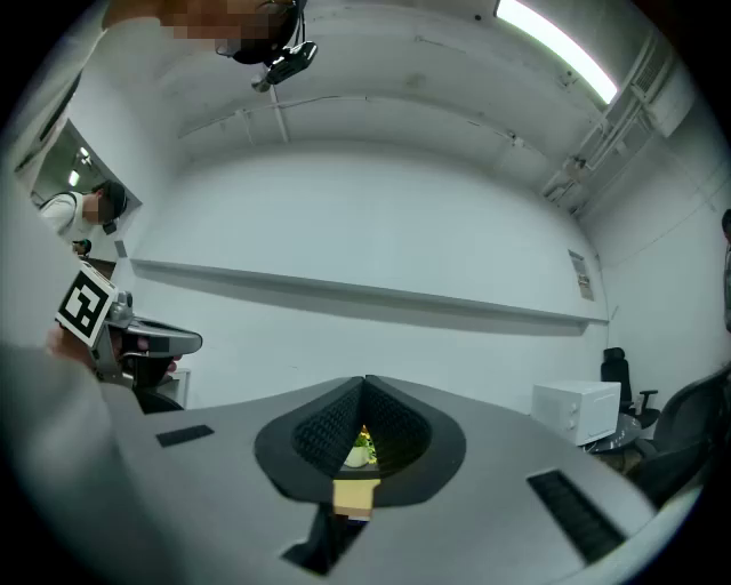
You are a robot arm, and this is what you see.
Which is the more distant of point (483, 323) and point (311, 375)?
point (483, 323)

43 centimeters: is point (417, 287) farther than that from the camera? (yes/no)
Yes.

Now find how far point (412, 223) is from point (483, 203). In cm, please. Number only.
81.7

